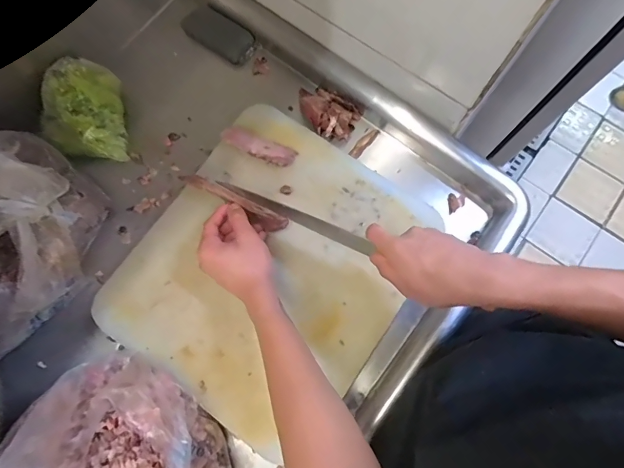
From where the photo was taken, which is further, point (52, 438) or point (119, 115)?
point (119, 115)

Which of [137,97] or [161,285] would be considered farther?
[137,97]

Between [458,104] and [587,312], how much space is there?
0.313 meters

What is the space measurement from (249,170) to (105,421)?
36.6 centimetres

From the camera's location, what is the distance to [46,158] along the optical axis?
503 mm

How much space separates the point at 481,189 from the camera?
0.562 m

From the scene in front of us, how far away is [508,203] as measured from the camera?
1.789 feet

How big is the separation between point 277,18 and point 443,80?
0.916 feet

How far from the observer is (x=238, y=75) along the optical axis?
62.7 centimetres

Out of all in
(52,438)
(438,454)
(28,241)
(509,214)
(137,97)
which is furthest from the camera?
(137,97)

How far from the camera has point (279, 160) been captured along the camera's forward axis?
560 millimetres

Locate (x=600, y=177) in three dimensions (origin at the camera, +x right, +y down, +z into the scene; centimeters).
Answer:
(104.5, -20.6, 140.8)

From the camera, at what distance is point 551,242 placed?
4.430 feet

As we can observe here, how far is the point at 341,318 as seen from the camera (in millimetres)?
524

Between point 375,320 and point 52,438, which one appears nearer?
point 52,438

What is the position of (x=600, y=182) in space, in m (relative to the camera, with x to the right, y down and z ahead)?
(1.040, -0.185, 1.403)

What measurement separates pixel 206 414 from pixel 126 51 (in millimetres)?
561

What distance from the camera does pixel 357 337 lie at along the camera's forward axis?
51.6 centimetres

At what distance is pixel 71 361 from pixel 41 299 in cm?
16.6

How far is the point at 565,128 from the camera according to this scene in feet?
4.812

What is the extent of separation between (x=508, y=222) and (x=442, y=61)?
0.776ft

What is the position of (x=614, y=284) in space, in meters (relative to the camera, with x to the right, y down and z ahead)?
(0.261, 0.044, 0.335)

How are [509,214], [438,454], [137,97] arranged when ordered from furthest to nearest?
1. [137,97]
2. [509,214]
3. [438,454]
